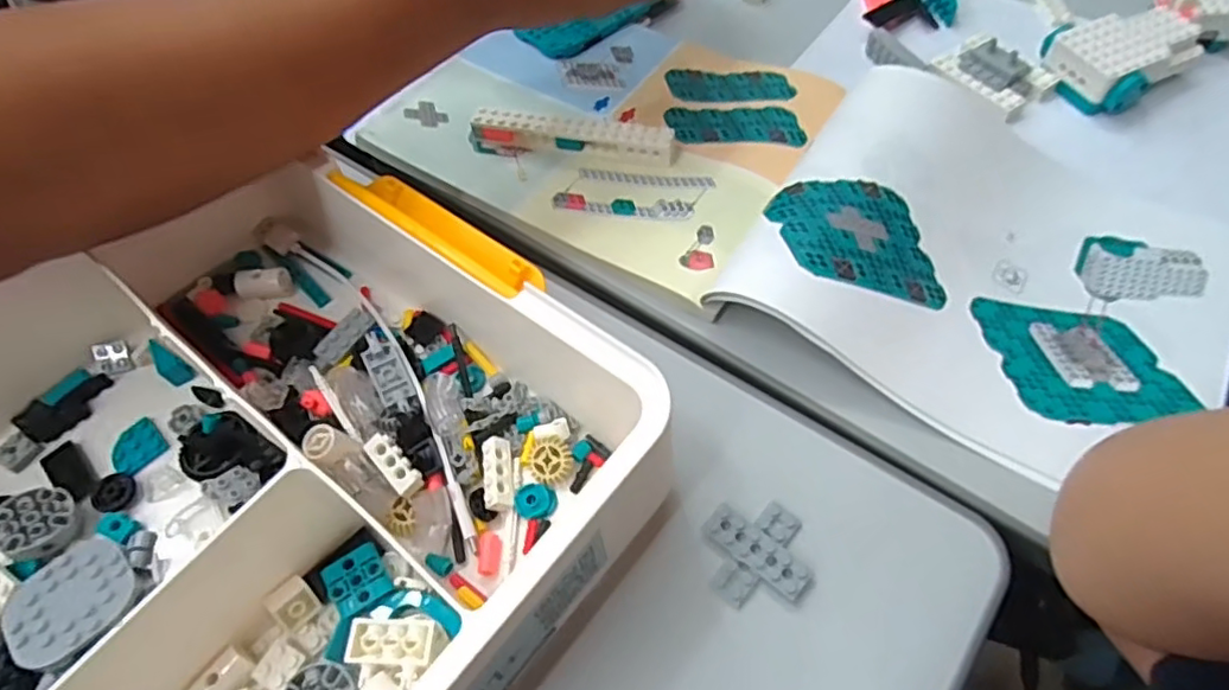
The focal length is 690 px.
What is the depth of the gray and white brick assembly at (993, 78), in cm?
43.5
